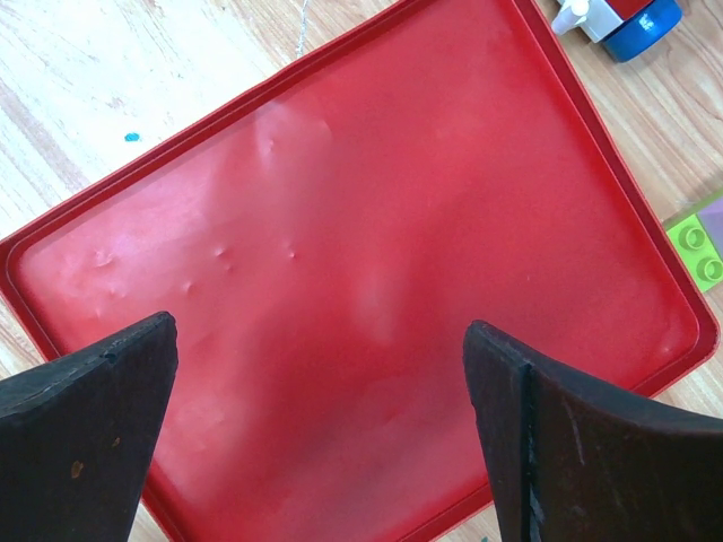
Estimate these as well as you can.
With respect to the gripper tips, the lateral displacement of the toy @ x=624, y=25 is five inches to the right.
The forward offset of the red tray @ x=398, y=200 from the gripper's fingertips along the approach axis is three inches.
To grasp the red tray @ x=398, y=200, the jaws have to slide right.
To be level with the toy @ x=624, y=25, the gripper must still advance five inches.
